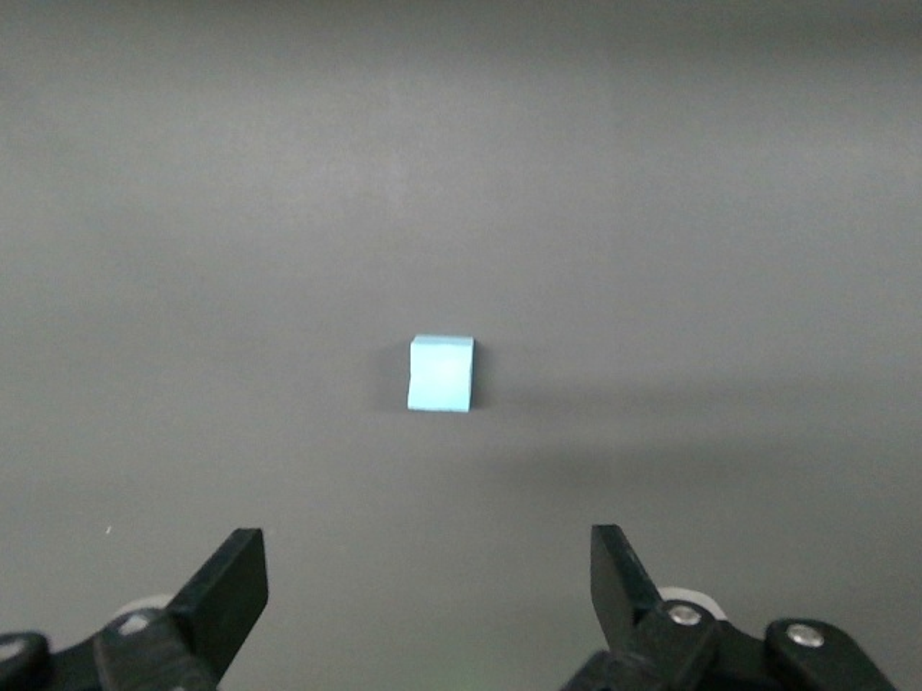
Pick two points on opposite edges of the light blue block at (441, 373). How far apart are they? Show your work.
Actual size ≈ 5.6 cm
Endpoints: (411, 371), (471, 375)
Apparent size = √((471 − 411)² + (375 − 371)²) = 60 px
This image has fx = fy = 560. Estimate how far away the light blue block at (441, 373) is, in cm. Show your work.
Depth = focal length × actual size / apparent size = 560 × 5.6 / 60 = 52.3 cm
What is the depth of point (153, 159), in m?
0.556
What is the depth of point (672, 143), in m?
0.539
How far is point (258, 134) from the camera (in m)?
0.549
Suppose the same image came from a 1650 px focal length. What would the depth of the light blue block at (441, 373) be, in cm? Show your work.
Depth = focal length × actual size / apparent size = 1650 × 5.6 / 60 = 154.0 cm
